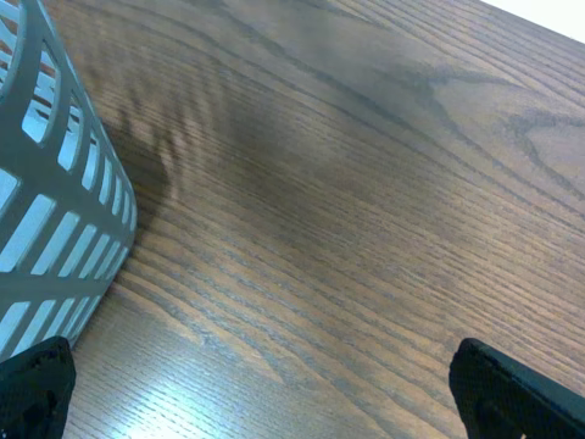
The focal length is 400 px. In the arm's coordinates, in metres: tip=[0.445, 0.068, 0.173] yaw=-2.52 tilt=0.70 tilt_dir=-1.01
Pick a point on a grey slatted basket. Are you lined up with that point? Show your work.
Grey slatted basket: pixel (3, 205)
Where the gripper would land if it went straight down: (244, 334)
Offset right in the picture ≈ -0.065 m
Offset up in the picture ≈ 0.037 m
Picture right, in the arm's axes = (cos(yaw), sin(yaw)) = (cos(-2.52), sin(-2.52)) = (-0.813, -0.582)
Picture up, in the arm's axes = (-sin(yaw), cos(yaw)) = (0.582, -0.813)
Move = offset right · picture right + offset up · picture up = -0.065 · (-0.813, -0.582) + 0.037 · (0.582, -0.813) = (0.074, 0.008) m
Target = tip + move = (0.445, 0.068) + (0.074, 0.008) = (0.519, 0.076) m
Distance to move = √(0.074² + 0.008²) = 0.074 m
Lined up (within 0.02 m)? 0.074 ≥ 0.02, so no
